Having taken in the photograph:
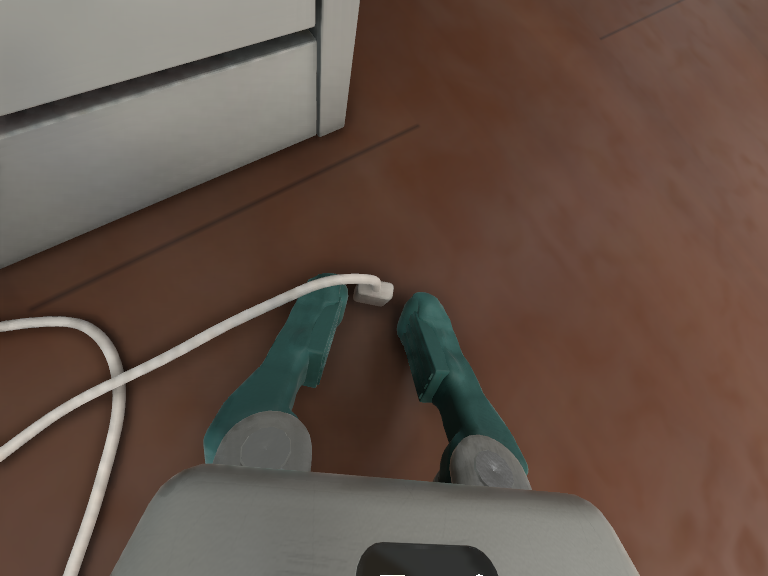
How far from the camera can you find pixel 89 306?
0.11 meters

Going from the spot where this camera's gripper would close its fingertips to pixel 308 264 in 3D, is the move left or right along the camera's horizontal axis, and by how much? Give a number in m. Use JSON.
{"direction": "left", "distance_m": 0.030}

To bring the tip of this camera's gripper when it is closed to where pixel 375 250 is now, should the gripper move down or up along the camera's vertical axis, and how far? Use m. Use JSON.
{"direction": "up", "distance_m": 0.026}

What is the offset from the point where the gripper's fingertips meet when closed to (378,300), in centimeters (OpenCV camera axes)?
(0.2, -0.2, 0.1)

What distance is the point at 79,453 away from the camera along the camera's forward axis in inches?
3.91

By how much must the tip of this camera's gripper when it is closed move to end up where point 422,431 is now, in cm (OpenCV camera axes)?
(2.1, 5.5, 0.4)

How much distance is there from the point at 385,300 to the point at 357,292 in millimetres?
12

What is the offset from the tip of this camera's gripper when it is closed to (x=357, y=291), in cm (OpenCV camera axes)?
(-0.6, -0.6, -0.3)

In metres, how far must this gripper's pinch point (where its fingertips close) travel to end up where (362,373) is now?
0.03

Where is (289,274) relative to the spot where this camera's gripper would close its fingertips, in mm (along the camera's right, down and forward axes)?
(-38, -14, 7)

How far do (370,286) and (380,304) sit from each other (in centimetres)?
1.4

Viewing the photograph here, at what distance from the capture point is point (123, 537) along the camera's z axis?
97 millimetres

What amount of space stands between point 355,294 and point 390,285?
0.02m

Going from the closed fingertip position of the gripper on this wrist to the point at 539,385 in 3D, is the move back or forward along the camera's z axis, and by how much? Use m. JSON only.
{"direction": "forward", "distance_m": 0.021}

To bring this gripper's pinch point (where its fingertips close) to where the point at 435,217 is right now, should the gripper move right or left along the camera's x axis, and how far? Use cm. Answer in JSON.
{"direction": "right", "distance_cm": 3.2}

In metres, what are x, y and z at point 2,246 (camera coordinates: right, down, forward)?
(-0.130, -0.014, 0.100)

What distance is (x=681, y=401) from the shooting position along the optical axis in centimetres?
16.1

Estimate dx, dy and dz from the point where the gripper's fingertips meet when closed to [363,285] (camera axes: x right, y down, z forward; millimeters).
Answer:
(-4, -9, -3)

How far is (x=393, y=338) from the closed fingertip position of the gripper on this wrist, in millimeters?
21

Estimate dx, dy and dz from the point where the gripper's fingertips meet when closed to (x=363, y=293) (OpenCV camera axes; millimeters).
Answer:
(-4, -5, -4)
